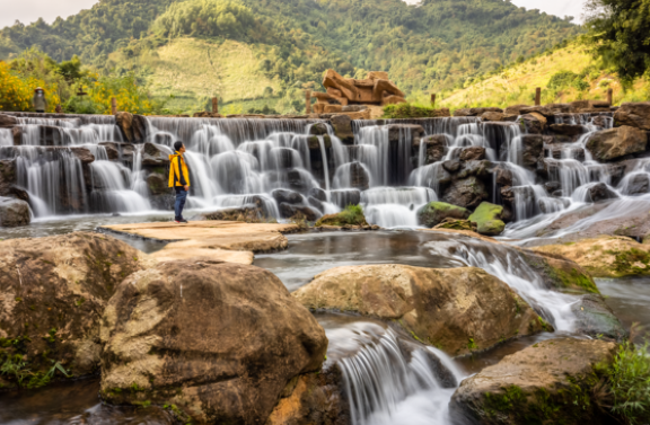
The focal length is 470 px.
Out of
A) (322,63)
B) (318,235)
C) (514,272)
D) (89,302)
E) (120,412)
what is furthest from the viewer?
(322,63)

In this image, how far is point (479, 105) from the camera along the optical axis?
33585mm

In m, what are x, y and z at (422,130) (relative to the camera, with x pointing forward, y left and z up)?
(16.83, -3.51, 2.97)

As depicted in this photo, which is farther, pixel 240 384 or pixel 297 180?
pixel 297 180

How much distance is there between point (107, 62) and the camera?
67.0 meters

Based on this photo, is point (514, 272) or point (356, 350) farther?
point (514, 272)

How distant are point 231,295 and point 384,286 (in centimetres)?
193

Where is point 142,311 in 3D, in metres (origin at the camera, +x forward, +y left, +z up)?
(2.40, 0.94, -0.51)

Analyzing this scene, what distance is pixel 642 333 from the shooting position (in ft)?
17.0

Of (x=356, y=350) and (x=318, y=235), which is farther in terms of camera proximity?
(x=318, y=235)

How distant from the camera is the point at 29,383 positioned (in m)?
2.54

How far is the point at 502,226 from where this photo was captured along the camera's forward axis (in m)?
11.9

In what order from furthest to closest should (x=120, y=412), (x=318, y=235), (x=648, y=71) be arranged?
(x=648, y=71) > (x=318, y=235) > (x=120, y=412)

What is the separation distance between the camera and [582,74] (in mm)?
35356

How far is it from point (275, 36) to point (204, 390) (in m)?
78.2

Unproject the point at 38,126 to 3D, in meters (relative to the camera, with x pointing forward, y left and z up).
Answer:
(13.39, 8.33, 2.50)

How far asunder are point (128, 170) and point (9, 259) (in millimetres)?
11219

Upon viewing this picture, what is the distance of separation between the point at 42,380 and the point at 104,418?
0.65 meters

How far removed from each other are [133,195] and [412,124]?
9.94 metres

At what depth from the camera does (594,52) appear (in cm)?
2298

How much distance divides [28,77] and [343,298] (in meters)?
25.1

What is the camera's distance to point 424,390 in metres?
3.55

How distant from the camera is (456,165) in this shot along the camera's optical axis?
1468 cm
